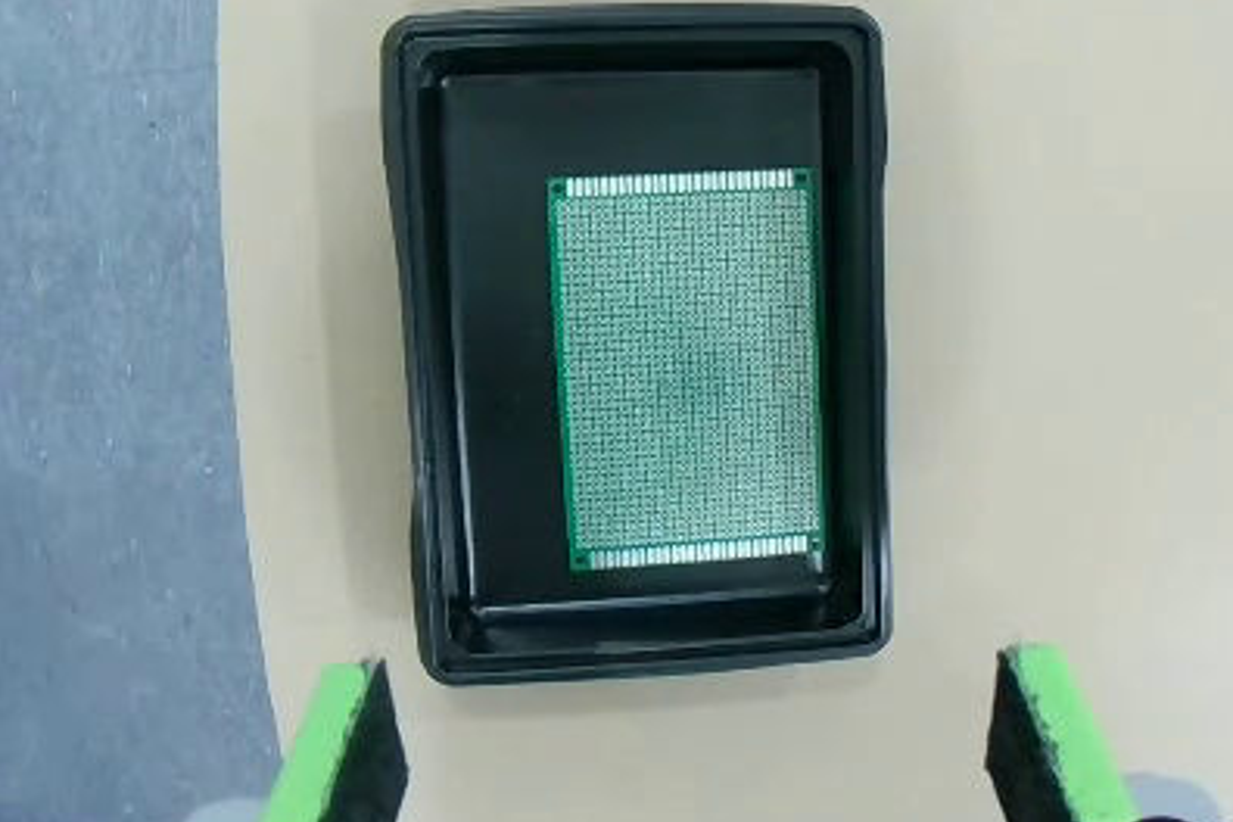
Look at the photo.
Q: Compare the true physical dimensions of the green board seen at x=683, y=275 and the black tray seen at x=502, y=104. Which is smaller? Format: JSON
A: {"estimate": "green board"}
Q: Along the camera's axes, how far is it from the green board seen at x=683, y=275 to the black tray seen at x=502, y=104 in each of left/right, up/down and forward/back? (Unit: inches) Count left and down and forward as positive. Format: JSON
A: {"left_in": 2.1, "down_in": -2.0, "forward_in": -0.5}
